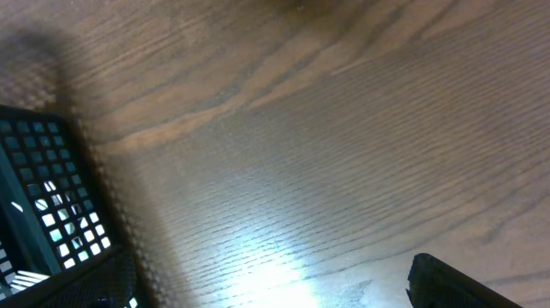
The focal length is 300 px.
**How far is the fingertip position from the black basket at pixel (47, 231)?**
about 7.5 inches

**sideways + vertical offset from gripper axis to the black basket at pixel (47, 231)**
6.1 inches left / 2.2 inches down

